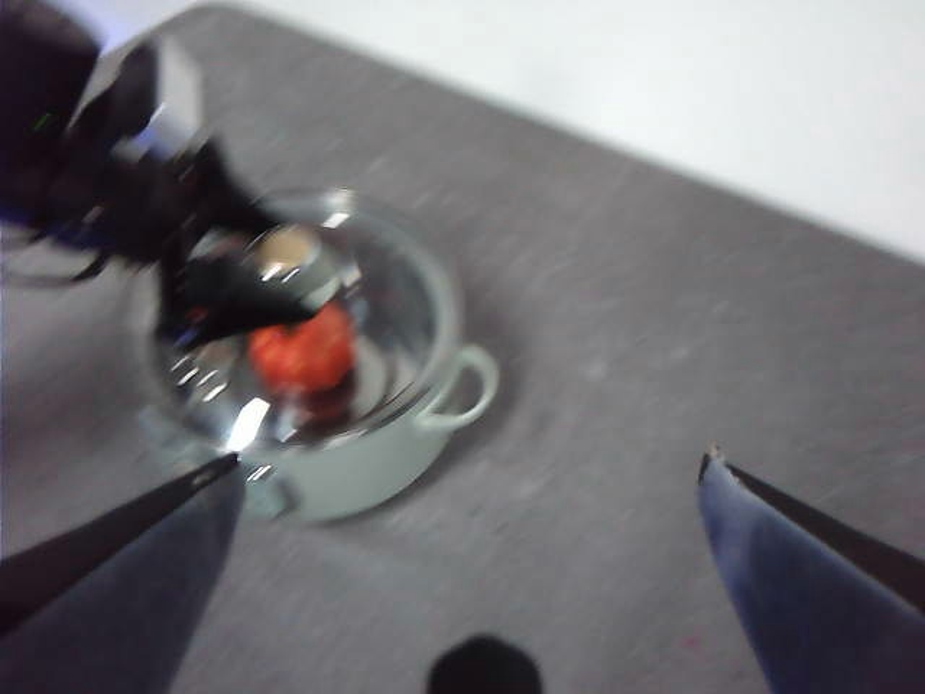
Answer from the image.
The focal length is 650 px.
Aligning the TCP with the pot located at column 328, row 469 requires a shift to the left.
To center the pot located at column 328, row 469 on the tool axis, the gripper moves 0.095 meters to the left and 0.160 meters down.
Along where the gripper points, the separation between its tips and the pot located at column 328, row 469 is 0.256 meters.
